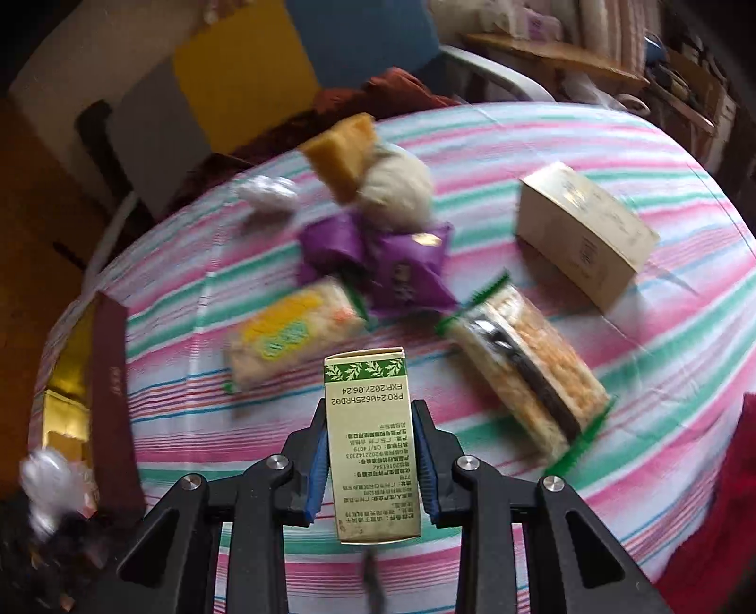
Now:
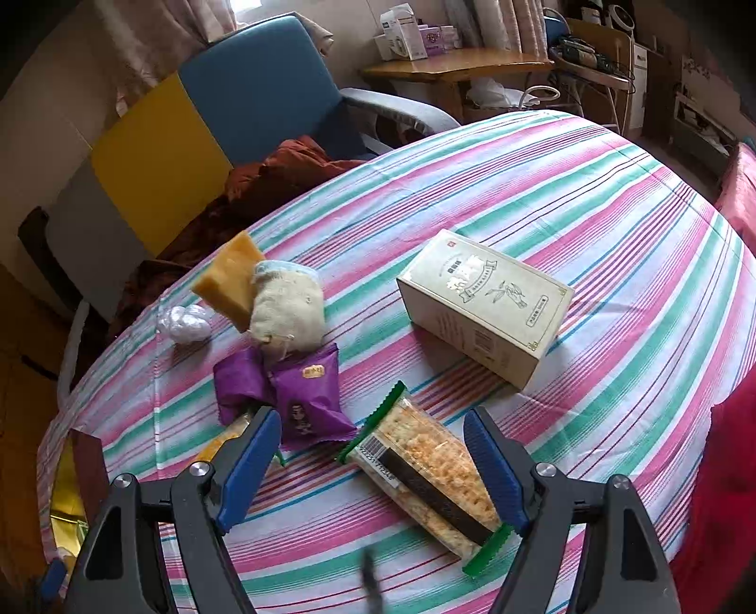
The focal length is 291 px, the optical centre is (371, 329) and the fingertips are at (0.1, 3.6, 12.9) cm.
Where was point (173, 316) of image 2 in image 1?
[259, 183]
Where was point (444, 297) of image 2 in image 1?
[564, 204]
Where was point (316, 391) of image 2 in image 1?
[428, 257]
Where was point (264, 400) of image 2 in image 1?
[361, 265]
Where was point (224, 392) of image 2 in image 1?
[316, 247]
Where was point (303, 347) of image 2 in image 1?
[411, 223]
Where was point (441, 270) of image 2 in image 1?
[559, 185]
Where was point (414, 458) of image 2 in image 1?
[520, 337]
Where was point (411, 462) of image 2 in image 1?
[517, 340]
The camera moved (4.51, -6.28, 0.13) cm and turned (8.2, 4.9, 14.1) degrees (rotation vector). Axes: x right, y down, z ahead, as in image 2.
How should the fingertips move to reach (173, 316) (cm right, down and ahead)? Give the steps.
In image 1: (259, 183)
Lens distortion: too large to triangulate
Estimated depth ≈ 25.3 cm
Right of the camera ≈ -20.8 cm
Down from the camera ≈ -1.3 cm
Offset = (right, down, depth) - fingertips = (-20.8, -1.3, 25.3) - (0.1, 3.6, 12.9) = (-20.9, -4.9, 12.4) cm
Is that point where the fingertips would close? no
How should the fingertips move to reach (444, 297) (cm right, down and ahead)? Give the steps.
In image 1: (564, 204)
Lens distortion: too large to triangulate
Estimated depth ≈ 15.6 cm
Right of the camera = (x - centre x) · depth / focal length = (444 - 371) · 15.6 / 291 = 3.9 cm
Down from the camera = (y - centre y) · depth / focal length = (297 - 329) · 15.6 / 291 = -1.7 cm
Offset = (right, down, depth) - fingertips = (3.9, -1.7, 15.6) - (0.1, 3.6, 12.9) = (3.8, -5.3, 2.7) cm
Is that point where the fingertips would close? no
